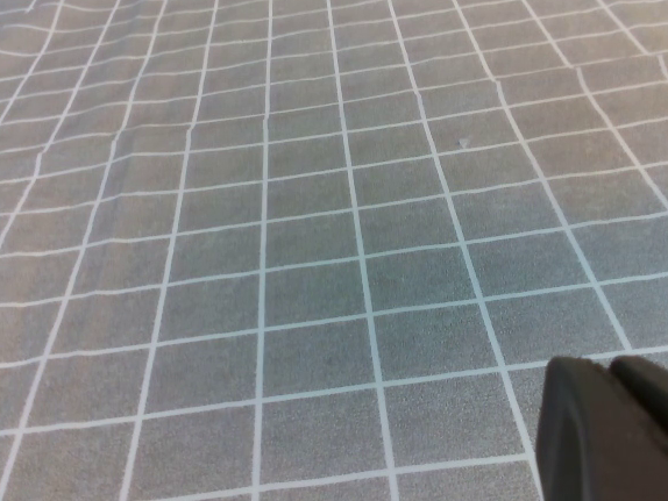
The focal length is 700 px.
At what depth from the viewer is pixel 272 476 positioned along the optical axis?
0.260 m

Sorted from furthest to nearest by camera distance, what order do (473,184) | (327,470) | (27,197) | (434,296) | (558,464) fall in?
1. (27,197)
2. (473,184)
3. (434,296)
4. (327,470)
5. (558,464)

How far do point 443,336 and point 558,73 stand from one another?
22.9cm

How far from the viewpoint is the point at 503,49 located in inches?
18.99

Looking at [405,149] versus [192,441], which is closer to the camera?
[192,441]

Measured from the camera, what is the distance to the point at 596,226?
1.102 feet

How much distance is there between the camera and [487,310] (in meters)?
0.305

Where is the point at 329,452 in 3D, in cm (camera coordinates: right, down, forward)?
(-0.2, 7.6, 26.4)

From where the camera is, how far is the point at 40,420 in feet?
0.979

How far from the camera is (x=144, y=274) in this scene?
36.0 centimetres

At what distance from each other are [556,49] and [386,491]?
336 millimetres

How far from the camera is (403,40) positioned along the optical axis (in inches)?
20.46

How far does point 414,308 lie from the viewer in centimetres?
31.3

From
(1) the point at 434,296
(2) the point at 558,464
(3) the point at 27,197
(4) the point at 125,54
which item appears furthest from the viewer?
(4) the point at 125,54

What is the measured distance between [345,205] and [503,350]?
0.420 ft

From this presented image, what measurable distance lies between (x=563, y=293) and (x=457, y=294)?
45mm

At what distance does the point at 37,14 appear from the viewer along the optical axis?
2.280ft

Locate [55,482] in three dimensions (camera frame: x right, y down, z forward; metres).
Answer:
(-0.108, 0.091, 0.273)

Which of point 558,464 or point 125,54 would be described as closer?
point 558,464

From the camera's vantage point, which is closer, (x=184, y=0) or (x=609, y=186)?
(x=609, y=186)

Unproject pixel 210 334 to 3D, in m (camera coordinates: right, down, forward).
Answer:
(-0.057, 0.038, 0.321)

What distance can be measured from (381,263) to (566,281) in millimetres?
84

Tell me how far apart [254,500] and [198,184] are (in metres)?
0.214
